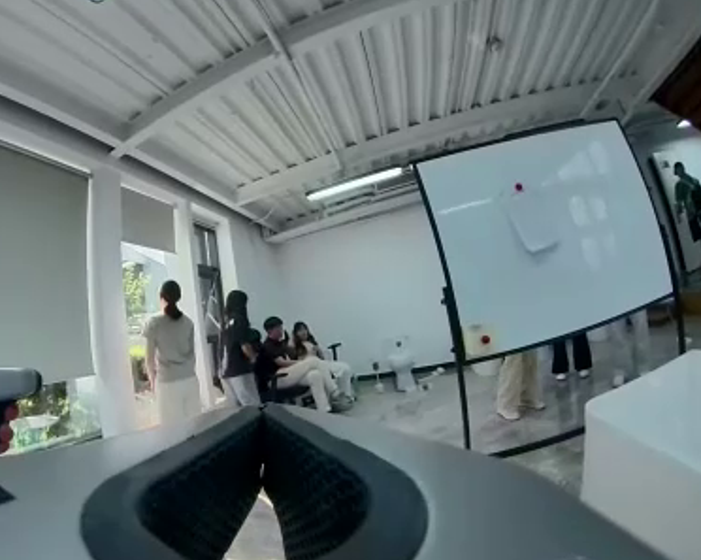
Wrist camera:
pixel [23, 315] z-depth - 106.8 cm
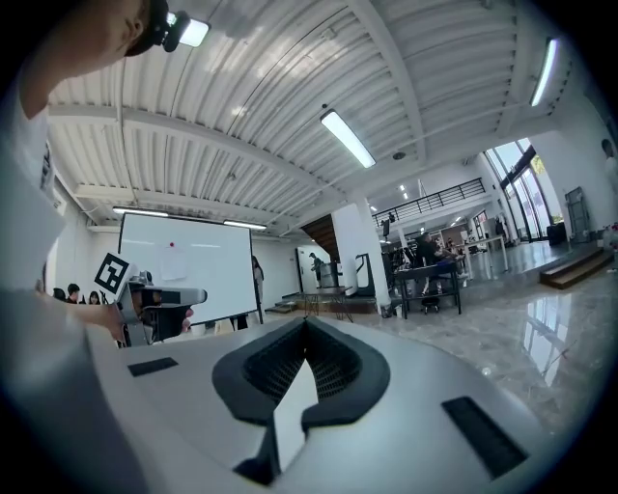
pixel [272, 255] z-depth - 540.2 cm
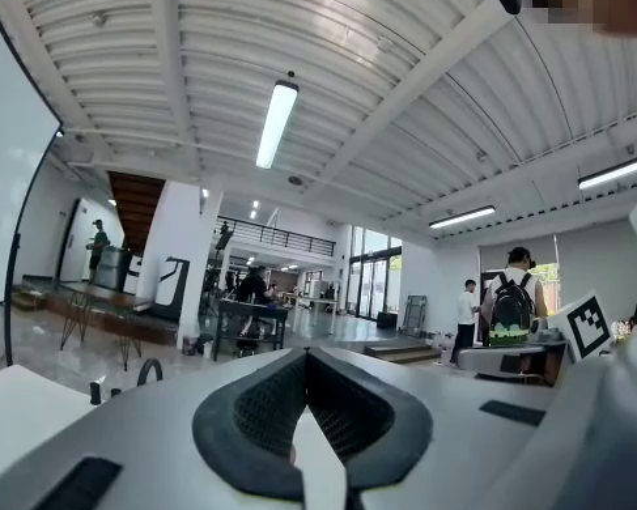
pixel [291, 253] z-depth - 568.6 cm
